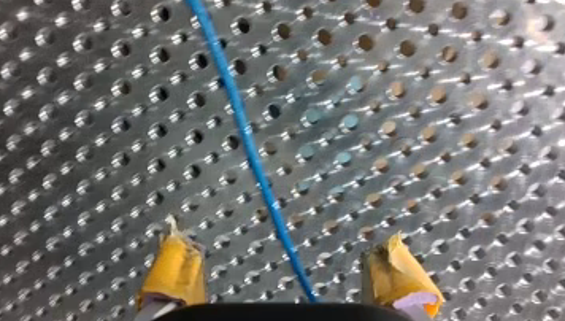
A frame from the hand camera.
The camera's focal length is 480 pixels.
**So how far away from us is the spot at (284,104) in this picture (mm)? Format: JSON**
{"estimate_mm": 249}

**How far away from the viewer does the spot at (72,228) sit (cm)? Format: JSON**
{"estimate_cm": 28.1}

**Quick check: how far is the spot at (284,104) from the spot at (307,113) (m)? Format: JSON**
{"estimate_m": 0.013}

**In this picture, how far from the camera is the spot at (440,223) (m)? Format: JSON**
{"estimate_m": 0.260}

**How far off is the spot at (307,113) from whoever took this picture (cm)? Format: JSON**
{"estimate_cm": 25.0}

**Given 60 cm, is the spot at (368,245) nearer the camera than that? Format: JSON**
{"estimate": true}

